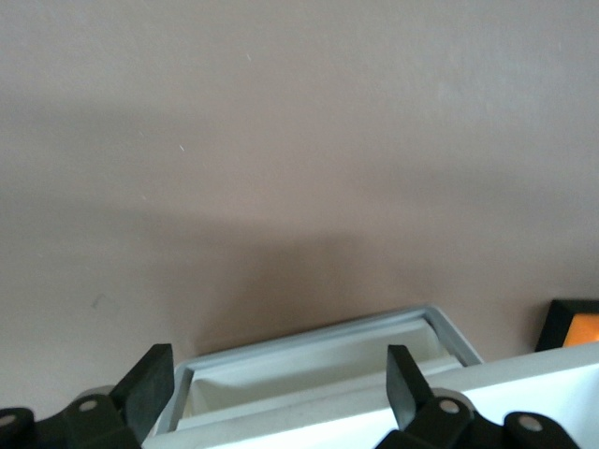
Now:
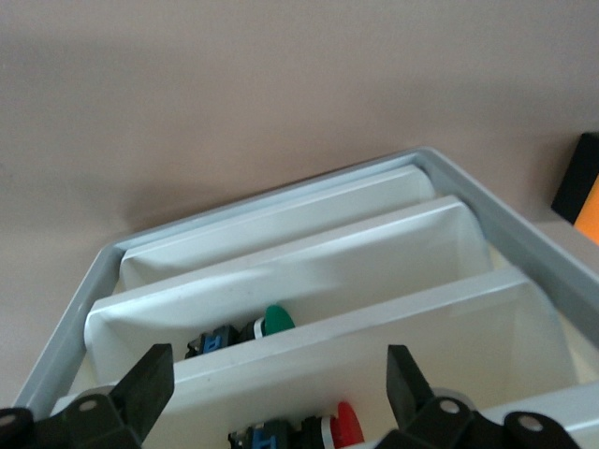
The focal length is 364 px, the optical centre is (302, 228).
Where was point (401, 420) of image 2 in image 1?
on the gripper
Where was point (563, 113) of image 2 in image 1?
[536, 285]
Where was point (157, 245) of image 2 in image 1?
[221, 369]
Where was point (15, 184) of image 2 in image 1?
[120, 314]
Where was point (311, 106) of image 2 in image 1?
[349, 273]
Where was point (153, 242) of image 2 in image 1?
[218, 366]
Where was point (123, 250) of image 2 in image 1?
[192, 370]
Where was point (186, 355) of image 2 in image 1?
out of view
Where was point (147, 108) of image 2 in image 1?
[230, 269]
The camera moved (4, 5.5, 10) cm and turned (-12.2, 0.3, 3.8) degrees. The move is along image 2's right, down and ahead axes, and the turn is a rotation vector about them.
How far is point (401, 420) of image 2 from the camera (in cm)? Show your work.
Match in image 1: it moves with the camera, so can't triangulate
Depth ≈ 12.5 cm
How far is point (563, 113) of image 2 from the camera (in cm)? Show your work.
Match in image 1: (536, 285)
Lens distortion: small
Without the rotation = (536, 285) rotated by (12.2, -0.3, -3.8) degrees = (533, 192)
Shift in y = 192 - 113 = 79 px
Pixels from centre = 192 - 228 = -36 px
Depth = (focal length * move down - pixels from centre * move ahead) / shift = (364 * 5.5 - (-36) * 10) / 79 = (2002 - (-360)) / 79 = 2362 / 79 = 29.9 cm
